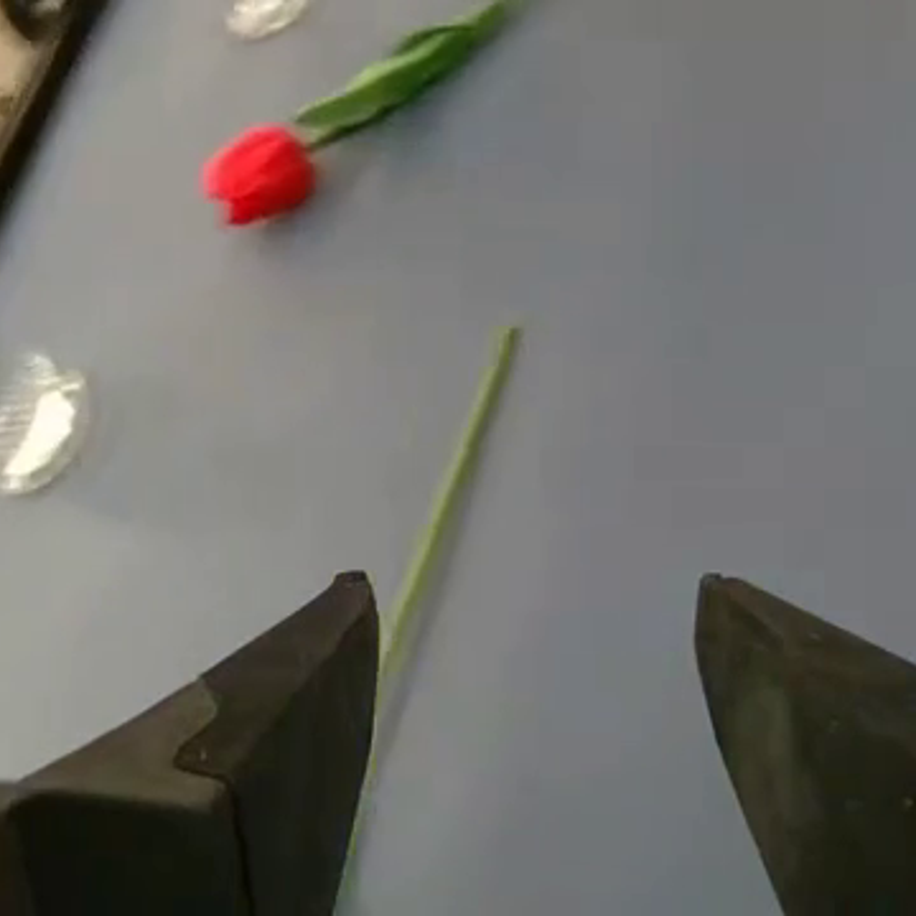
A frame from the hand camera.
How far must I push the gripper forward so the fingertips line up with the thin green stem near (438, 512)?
Around 0.156 meters to go.
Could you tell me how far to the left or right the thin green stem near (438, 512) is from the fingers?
From here, 0.020 meters left.
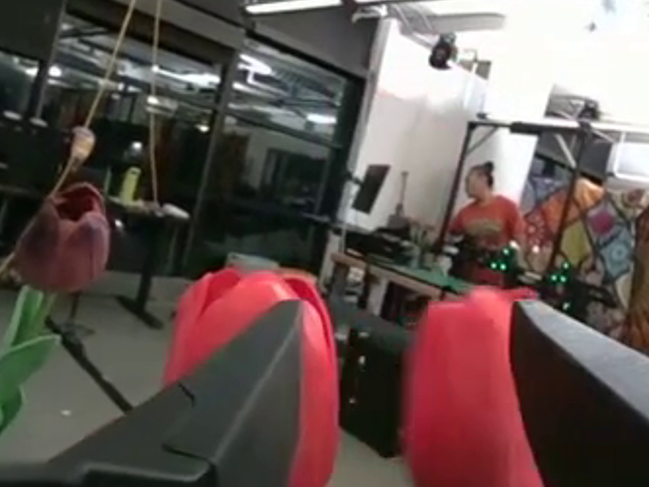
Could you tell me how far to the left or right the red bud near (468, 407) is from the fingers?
From here, 0.009 meters right.
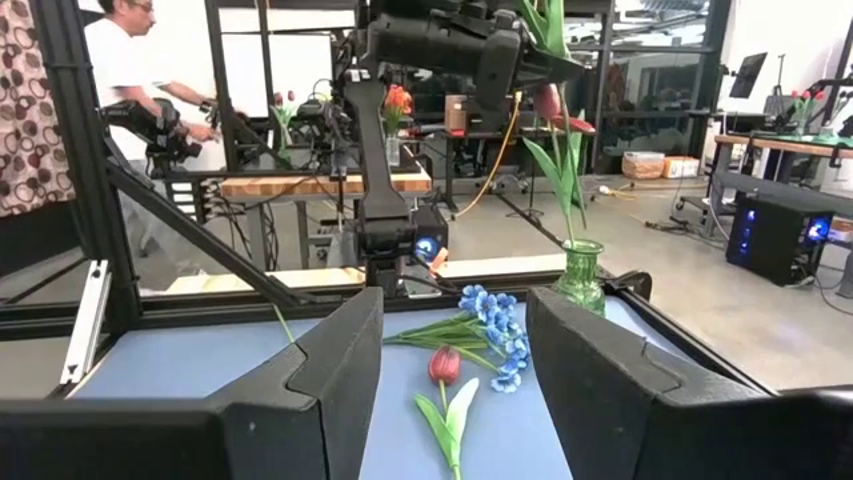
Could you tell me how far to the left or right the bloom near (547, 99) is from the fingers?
From here, 0.116 meters right.
